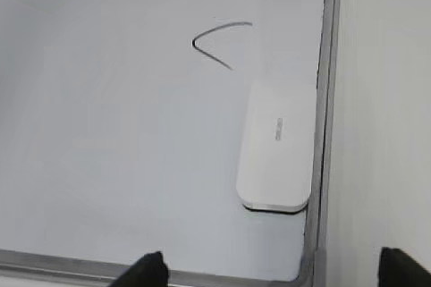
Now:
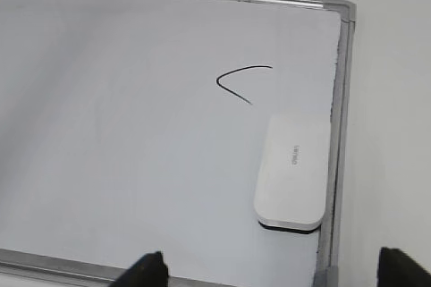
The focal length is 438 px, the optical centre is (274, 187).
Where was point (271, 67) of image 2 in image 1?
[251, 24]
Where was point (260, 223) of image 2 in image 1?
[244, 205]
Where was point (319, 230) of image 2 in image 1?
[306, 210]
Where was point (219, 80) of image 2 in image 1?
[195, 43]
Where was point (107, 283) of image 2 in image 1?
[86, 277]
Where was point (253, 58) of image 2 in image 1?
[232, 14]
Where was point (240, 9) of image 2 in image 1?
out of view
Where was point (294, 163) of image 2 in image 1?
[278, 138]
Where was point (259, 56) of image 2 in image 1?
[238, 12]
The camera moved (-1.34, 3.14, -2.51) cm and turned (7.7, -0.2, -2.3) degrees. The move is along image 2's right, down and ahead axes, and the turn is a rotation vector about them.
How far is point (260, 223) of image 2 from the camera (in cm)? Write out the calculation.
Same point in image 1: (244, 205)
Lens distortion: small
Without the rotation = (244, 205) rotated by (-7.7, 0.2, 2.3) degrees = (243, 263)
Disparity in y = 263 - 223 = 40 px
Pixels from centre = 263 - 187 = 76 px
Depth = (focal length * move down - pixels from centre * move ahead) / disparity = (438 * 3.14 - 76 * (-2.51)) / 40 = (1375.32 - (-190.76)) / 40 = 1566.08 / 40 = 39.2 cm
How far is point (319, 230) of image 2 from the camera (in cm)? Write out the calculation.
Same point in image 1: (306, 210)
Lens distortion: small
Without the rotation = (306, 210) rotated by (-7.7, 0.2, 2.3) degrees = (306, 271)
Disparity in y = 271 - 230 = 41 px
Pixels from centre = 271 - 187 = 84 px
Depth = (focal length * move down - pixels from centre * move ahead) / disparity = (438 * 3.14 - 84 * (-2.51)) / 41 = (1375.32 - (-210.84)) / 41 = 1586.16 / 41 = 38.7 cm
